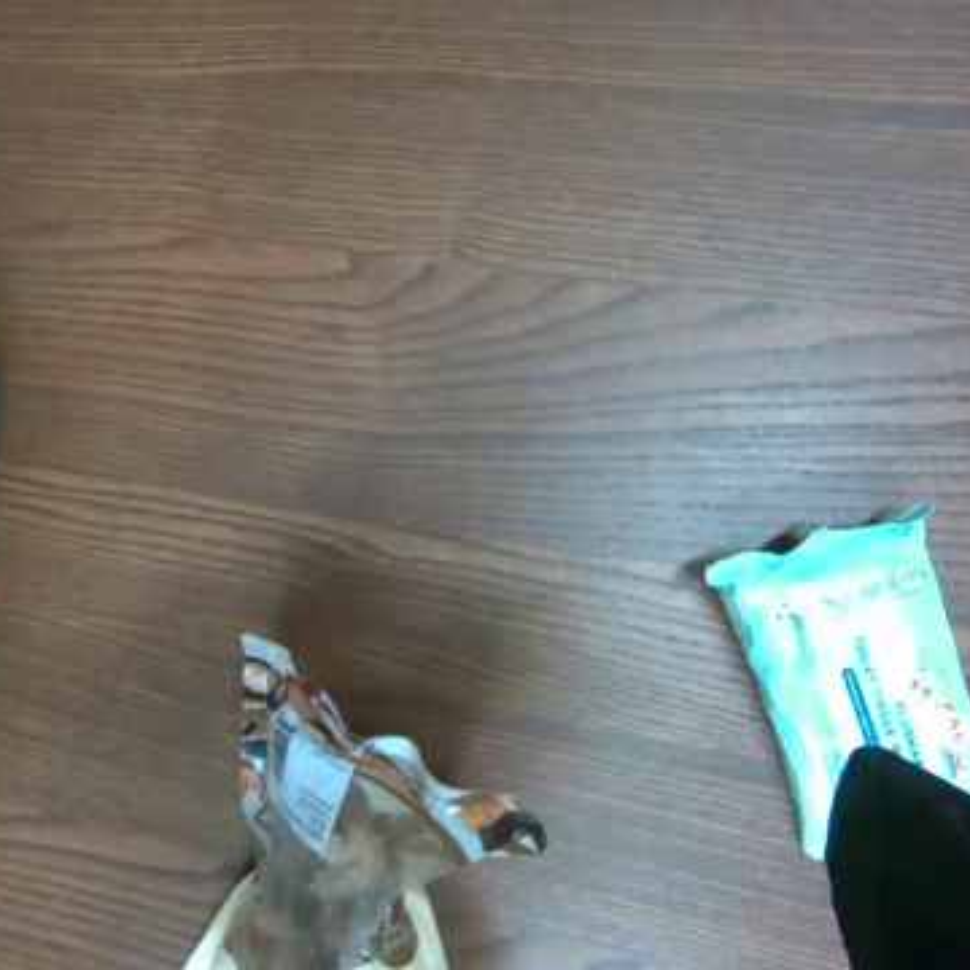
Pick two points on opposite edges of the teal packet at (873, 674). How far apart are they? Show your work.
Actual span ≈ 7.0 cm
Edge pixels: (769, 712), (954, 645)
Apparent span = sqrt((954 - 769)^2 + (712 - 645)^2) = 197 px
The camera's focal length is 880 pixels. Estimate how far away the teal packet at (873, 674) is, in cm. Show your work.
Depth = focal length * actual span / apparent span = 880 * 7.0 / 197 = 31.3 cm
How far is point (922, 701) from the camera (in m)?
0.322
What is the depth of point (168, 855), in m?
0.403
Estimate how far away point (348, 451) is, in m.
0.398
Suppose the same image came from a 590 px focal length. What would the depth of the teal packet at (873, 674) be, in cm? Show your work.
Depth = focal length * actual span / apparent span = 590 * 7.0 / 197 = 21.0 cm
